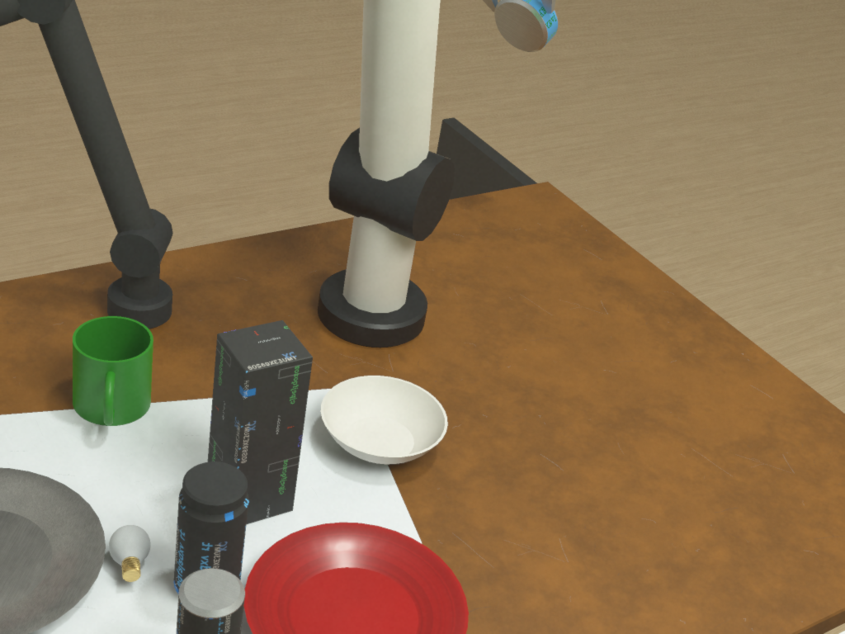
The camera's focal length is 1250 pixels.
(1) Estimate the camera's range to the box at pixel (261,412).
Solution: 1.18 meters
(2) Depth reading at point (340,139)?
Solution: 3.46 meters
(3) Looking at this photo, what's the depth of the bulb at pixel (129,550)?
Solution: 1.17 meters
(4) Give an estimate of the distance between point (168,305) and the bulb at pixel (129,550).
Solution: 0.42 meters
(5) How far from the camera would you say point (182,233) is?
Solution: 2.93 meters
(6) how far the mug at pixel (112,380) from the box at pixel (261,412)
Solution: 0.21 meters
